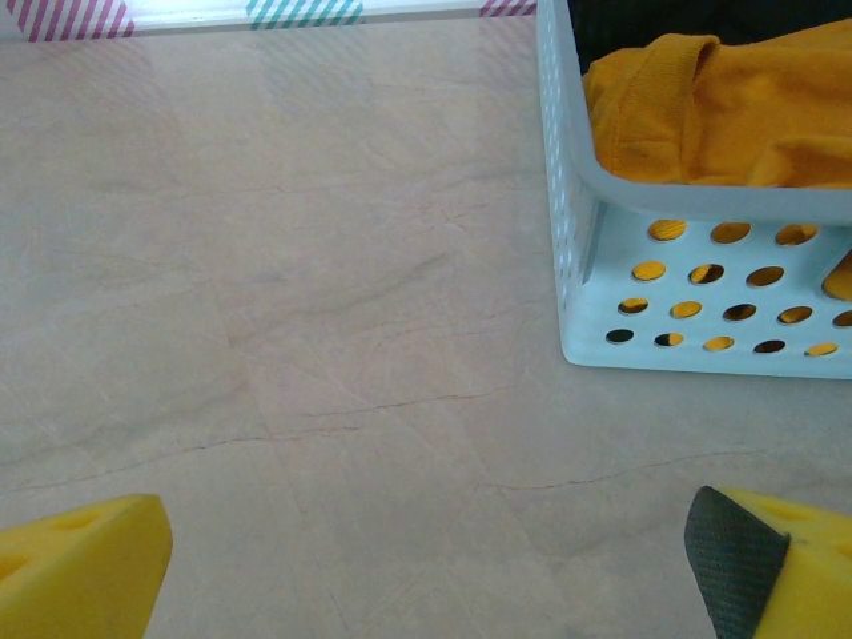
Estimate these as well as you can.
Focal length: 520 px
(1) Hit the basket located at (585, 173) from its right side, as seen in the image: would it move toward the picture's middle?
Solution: yes
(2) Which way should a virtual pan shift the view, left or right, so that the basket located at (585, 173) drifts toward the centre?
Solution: right
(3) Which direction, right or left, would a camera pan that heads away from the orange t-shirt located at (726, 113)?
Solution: left
